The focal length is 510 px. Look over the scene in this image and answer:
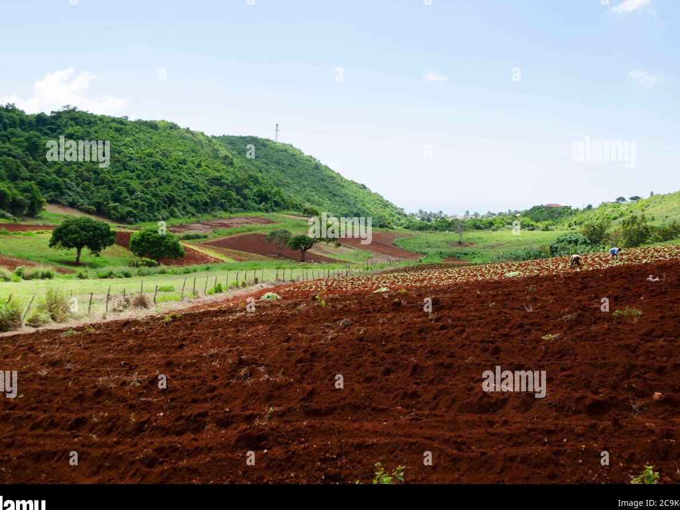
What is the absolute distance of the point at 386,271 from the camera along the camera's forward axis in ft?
133

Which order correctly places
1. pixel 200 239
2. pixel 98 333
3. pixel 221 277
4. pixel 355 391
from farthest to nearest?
pixel 200 239 > pixel 221 277 > pixel 98 333 > pixel 355 391

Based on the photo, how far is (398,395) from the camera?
742 cm

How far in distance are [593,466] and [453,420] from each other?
1737mm

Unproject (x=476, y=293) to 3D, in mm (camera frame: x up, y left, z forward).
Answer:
(-1018, -3593, 13466)

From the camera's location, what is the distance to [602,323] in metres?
8.93

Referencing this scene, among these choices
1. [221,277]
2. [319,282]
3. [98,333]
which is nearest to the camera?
[98,333]

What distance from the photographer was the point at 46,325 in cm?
1585

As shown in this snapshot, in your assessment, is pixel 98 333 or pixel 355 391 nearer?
pixel 355 391

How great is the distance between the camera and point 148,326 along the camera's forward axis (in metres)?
14.6

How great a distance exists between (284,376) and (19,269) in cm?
3091

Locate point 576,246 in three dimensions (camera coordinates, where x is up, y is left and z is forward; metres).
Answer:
(0.68, -19.06, 41.32)

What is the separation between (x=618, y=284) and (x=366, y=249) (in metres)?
59.6

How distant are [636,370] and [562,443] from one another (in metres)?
2.12

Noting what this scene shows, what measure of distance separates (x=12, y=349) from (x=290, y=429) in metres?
9.11

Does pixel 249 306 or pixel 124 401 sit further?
pixel 249 306

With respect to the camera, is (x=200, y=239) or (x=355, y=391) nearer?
(x=355, y=391)

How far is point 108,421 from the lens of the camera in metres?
7.44

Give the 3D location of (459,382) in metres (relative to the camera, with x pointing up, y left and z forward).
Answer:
(-1.87, -1.75, 7.49)

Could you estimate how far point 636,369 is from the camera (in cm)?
686

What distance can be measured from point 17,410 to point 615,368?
9.03 m

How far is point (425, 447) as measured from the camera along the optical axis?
18.7ft
